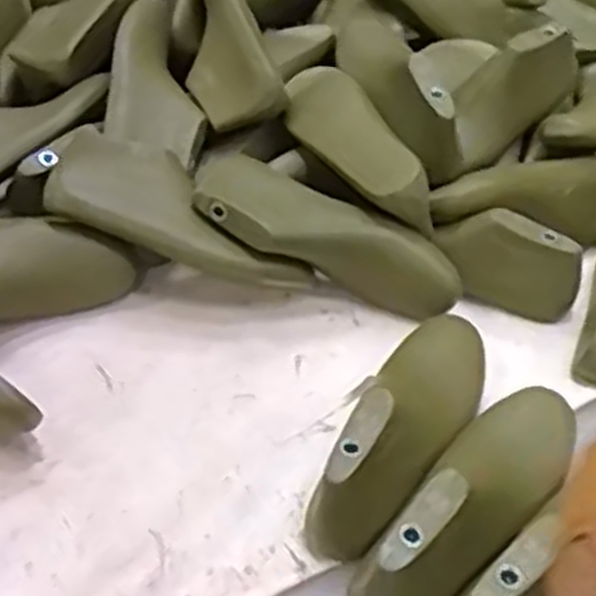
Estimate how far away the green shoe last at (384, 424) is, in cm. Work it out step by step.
Opposite edges: (477, 329), (307, 542)
Real size ≈ 22.1 cm
Size in the image = √((477 - 307)² + (542 - 329)²) = 273 px
Focal length ≈ 930 px
Distance = focal length × real size / size in the image = 930 × 22.1 / 273 = 75.3 cm
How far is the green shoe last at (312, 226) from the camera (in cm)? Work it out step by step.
Opposite edges: (195, 176), (459, 298)
Real size ≈ 27.5 cm
Size in the image = √((459 - 195)² + (298 - 176)²) = 291 px
Distance = focal length × real size / size in the image = 930 × 27.5 / 291 = 87.9 cm
